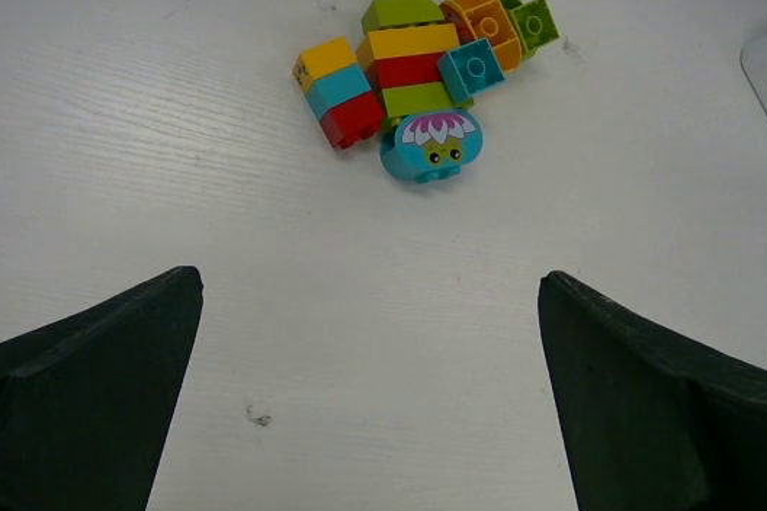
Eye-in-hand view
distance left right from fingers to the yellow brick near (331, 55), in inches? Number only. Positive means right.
-1.1
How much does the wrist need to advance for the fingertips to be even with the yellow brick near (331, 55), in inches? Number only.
8.5
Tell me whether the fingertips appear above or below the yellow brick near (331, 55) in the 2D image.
below
